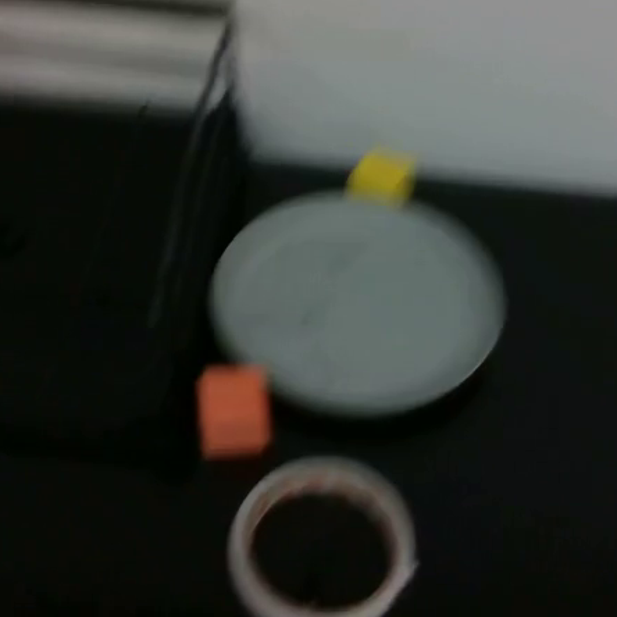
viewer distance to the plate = 61 centimeters
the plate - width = 21 centimeters
